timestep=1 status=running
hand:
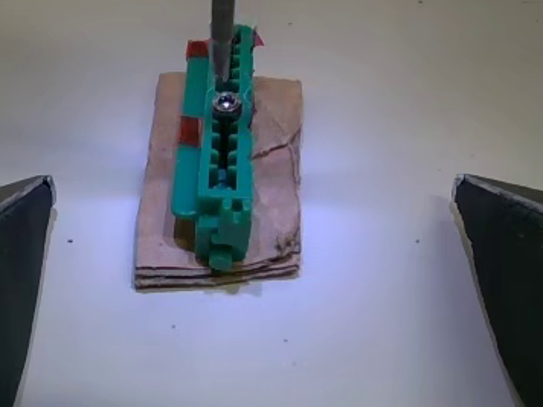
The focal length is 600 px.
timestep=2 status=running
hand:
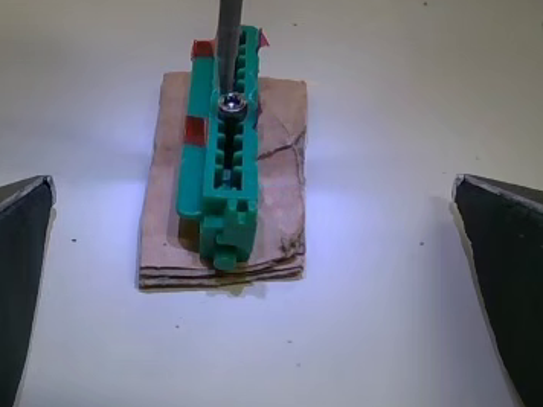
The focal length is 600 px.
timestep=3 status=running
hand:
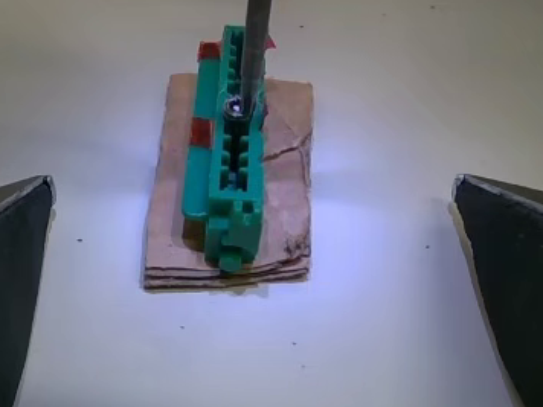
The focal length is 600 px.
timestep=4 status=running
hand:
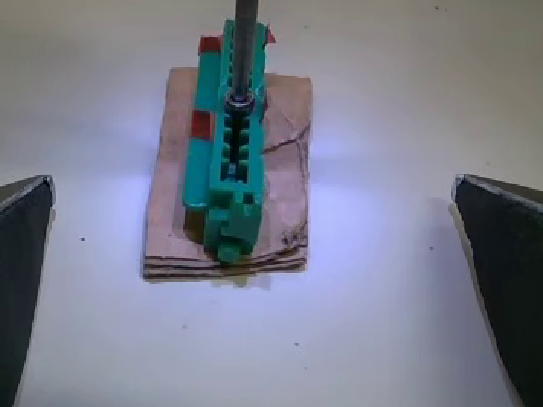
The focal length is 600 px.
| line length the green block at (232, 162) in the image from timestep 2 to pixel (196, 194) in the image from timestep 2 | 0.008 m |
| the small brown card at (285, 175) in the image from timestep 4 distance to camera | 0.110 m |
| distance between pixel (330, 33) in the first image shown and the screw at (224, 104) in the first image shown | 0.054 m |
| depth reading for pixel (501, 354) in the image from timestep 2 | 0.095 m |
